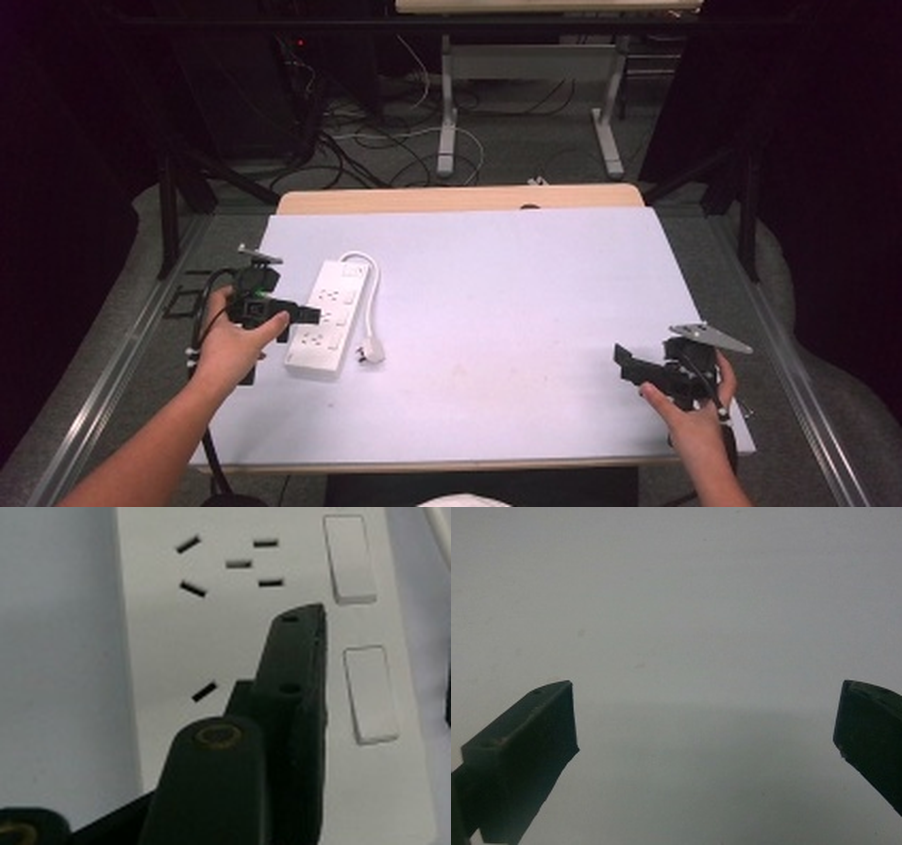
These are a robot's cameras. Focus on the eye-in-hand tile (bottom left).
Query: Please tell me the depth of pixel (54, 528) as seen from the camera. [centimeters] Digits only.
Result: 19.0
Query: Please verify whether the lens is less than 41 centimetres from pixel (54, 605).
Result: Yes.
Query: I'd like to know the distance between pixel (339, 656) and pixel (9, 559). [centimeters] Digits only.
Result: 10.6
